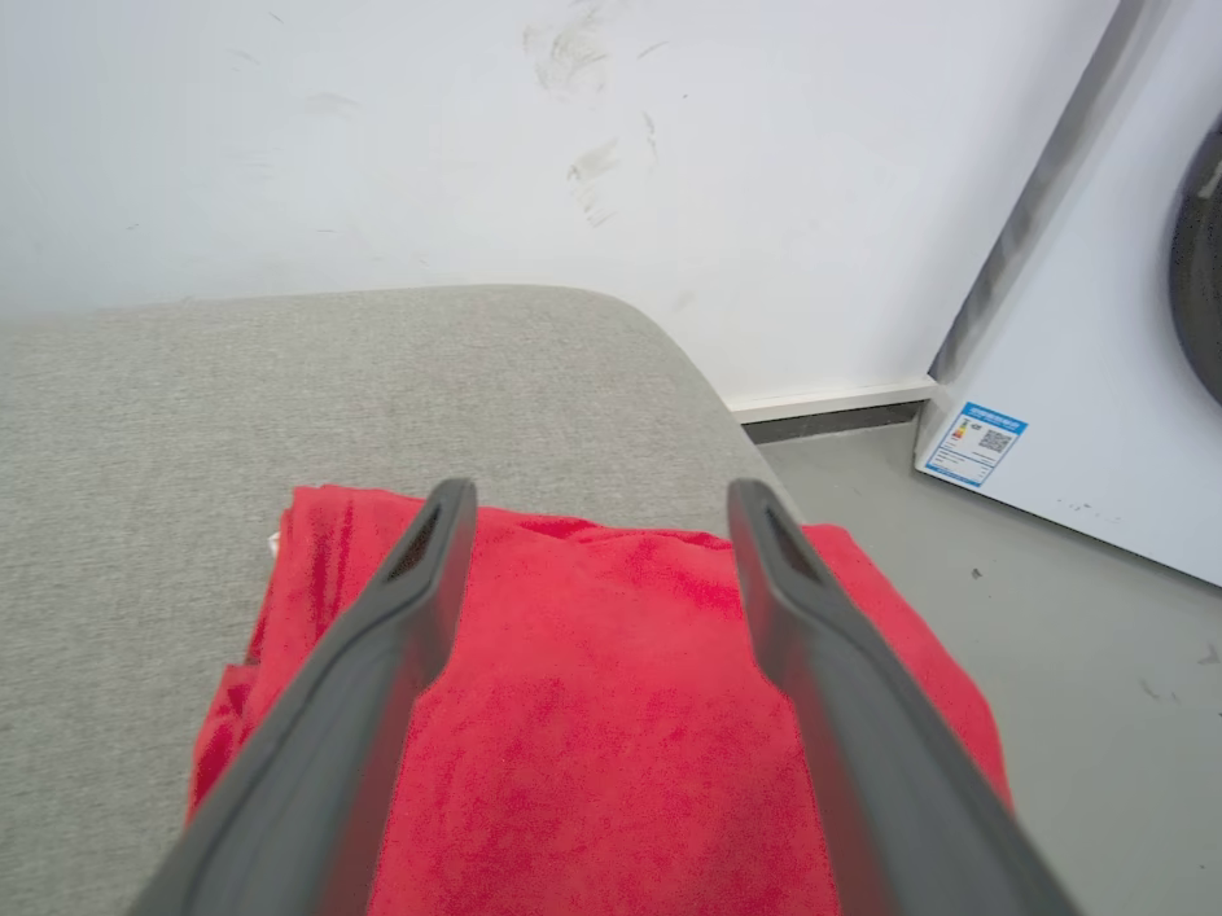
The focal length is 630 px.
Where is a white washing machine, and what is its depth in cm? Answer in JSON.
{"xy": [1179, 406], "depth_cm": 67.7}
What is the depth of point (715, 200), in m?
0.605
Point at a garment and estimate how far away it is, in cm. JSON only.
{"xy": [603, 811], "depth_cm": 14.6}
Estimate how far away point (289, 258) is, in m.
0.527
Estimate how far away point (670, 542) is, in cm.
23.5
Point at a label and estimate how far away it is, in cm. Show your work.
Location: (984, 435)
Edges: (953, 478), (998, 412)
Span in pixels = sqrt((998 - 953)**2 + (478 - 412)**2) = 80 px
Physical span ~ 10.5 cm
Depth = focal length * physical span / span in pixels = 630 * 10.5 / 80 = 82.7 cm
